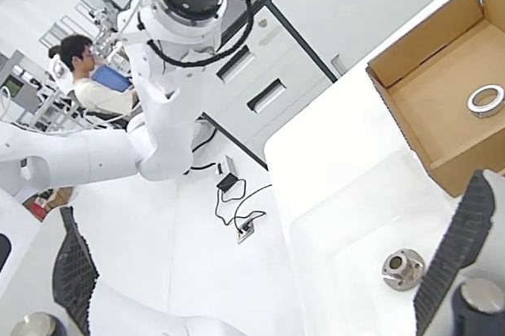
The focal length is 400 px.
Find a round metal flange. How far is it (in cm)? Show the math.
Pixel: (486, 101)
Edges: (469, 109), (504, 92)
Size in the image = sqrt((504 - 469)^2 + (109 - 92)^2) = 39 px
Physical size: about 5.3 cm
Depth = focal length * physical size / size in the image = 400 * 5.3 / 39 = 54.4 cm
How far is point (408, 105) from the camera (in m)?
0.678
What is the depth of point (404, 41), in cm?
69.4
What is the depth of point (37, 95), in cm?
504.0
